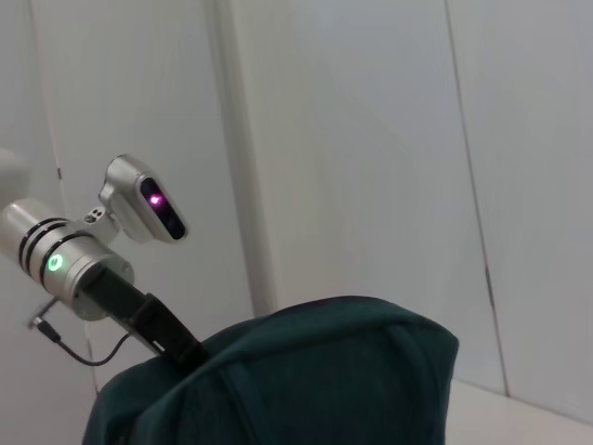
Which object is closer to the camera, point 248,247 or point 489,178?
point 489,178

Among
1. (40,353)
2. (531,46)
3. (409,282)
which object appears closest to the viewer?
(531,46)

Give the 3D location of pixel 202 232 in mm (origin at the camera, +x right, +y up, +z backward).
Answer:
(-184, -19, -1287)

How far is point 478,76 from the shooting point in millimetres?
691

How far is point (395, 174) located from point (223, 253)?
0.522 m

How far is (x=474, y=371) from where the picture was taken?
802 mm

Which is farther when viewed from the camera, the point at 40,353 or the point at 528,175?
the point at 40,353

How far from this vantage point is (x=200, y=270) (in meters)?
1.284

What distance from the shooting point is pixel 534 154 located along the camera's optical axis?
0.637m

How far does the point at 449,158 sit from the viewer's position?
0.764m

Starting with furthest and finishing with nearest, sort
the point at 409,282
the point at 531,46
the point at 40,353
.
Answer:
the point at 40,353 > the point at 409,282 > the point at 531,46

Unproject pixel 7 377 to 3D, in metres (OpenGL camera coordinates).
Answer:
(-0.507, -0.271, -1.164)

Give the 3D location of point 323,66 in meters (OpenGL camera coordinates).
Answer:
(0.041, 0.244, -1.021)

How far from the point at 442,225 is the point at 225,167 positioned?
607mm

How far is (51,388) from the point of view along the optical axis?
3.925 feet

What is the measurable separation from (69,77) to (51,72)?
3.1 cm

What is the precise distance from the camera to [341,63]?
3.179ft

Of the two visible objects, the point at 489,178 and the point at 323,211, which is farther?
the point at 323,211

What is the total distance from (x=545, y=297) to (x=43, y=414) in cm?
92.2

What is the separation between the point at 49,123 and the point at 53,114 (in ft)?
0.062

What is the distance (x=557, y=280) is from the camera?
0.641 meters

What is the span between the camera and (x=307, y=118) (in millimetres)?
1093

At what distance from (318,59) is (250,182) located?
0.365m
